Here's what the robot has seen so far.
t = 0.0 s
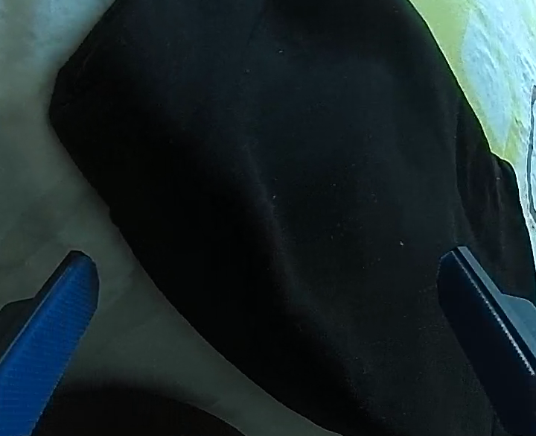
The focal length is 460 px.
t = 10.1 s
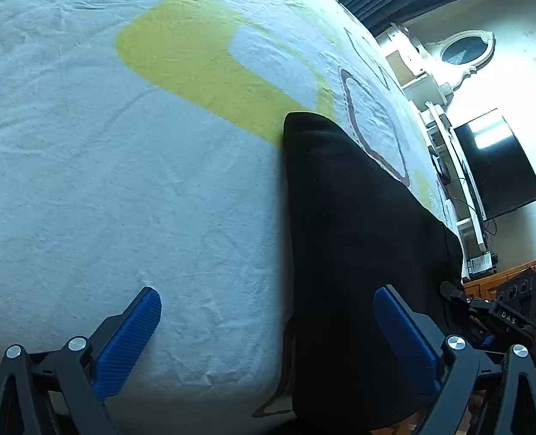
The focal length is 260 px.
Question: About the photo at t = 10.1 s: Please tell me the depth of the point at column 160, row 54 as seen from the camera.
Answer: Roughly 14.5 cm

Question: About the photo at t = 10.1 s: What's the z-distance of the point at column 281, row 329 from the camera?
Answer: Roughly 15.8 cm

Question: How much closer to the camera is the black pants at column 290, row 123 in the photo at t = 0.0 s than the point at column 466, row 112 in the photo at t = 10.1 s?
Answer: 162.1 cm

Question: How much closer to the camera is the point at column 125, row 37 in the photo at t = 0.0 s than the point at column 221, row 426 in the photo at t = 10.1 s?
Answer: 2.7 cm

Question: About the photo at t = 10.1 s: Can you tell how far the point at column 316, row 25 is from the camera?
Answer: Roughly 44.1 cm

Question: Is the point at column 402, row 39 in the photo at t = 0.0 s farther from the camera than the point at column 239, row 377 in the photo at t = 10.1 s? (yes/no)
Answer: Yes

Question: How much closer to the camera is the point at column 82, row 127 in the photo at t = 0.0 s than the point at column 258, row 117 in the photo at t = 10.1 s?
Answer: 8.8 cm

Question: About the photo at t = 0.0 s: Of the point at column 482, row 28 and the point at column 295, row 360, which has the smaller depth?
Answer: The point at column 295, row 360

